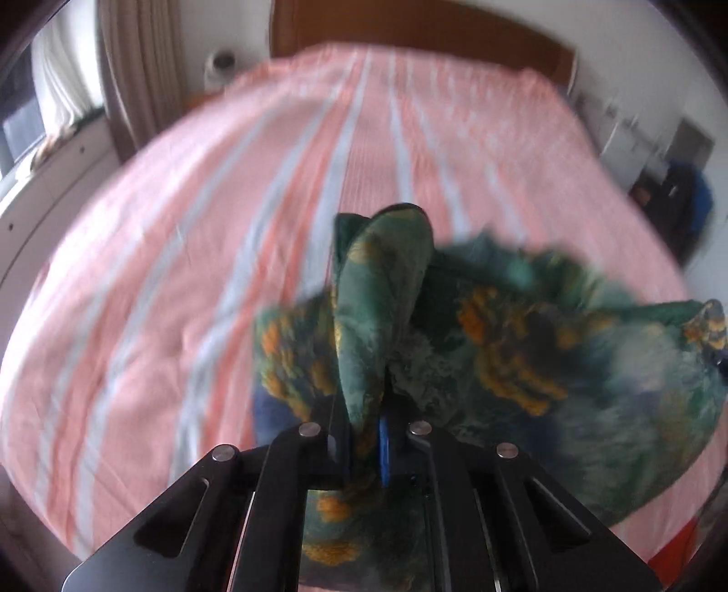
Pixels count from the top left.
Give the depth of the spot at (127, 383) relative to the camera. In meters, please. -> Close to 0.208 m.
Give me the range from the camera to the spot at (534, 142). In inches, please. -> About 29.6 in.
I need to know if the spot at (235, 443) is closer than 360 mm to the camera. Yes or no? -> Yes.
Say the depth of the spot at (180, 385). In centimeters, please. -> It's roughly 22.1 cm from the lens.
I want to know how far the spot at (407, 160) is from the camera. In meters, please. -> That's 0.493 m.
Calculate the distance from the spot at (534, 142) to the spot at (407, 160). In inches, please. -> Close to 26.3 in.
